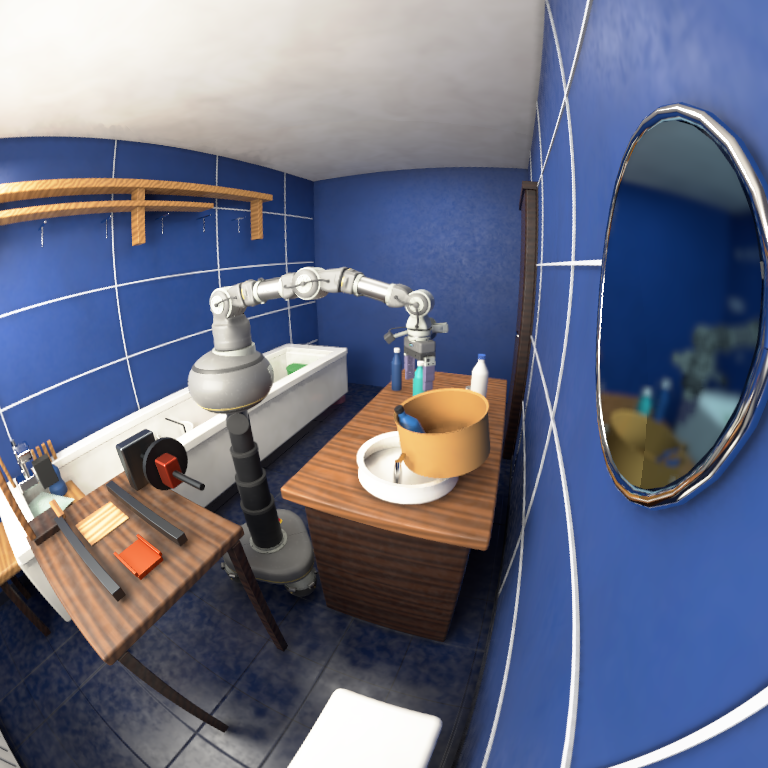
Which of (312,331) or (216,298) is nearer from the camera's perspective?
(216,298)

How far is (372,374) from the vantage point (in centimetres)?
418.0

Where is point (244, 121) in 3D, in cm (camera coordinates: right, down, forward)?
(-94.1, -177.0, 163.8)

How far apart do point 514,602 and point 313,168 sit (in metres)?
3.878

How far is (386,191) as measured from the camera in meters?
3.332

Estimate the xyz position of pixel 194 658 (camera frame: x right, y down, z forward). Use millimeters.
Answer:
(-866, 1255, 993)

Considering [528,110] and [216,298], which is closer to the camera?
[216,298]

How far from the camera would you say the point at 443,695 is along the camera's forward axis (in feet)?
3.064

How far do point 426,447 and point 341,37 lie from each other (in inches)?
67.26

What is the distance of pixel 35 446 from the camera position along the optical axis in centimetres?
119.8

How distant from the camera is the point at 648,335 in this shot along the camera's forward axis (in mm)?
309

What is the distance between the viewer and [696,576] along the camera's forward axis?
151mm

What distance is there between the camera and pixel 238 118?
1.572m

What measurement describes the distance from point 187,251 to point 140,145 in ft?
3.146

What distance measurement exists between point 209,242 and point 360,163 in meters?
1.723

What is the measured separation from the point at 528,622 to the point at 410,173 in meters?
3.850

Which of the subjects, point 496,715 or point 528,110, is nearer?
point 496,715

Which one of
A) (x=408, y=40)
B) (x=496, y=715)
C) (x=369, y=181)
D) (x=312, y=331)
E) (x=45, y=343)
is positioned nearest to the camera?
(x=496, y=715)

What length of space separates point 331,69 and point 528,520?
2.263 metres

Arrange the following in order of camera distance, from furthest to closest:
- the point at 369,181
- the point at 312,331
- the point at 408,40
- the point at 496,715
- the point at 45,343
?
1. the point at 312,331
2. the point at 369,181
3. the point at 45,343
4. the point at 408,40
5. the point at 496,715

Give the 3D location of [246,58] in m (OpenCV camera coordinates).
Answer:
(-0.635, -1.504, 0.930)

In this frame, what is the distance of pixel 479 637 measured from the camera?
1.195 meters

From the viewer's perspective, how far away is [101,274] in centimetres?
154.0
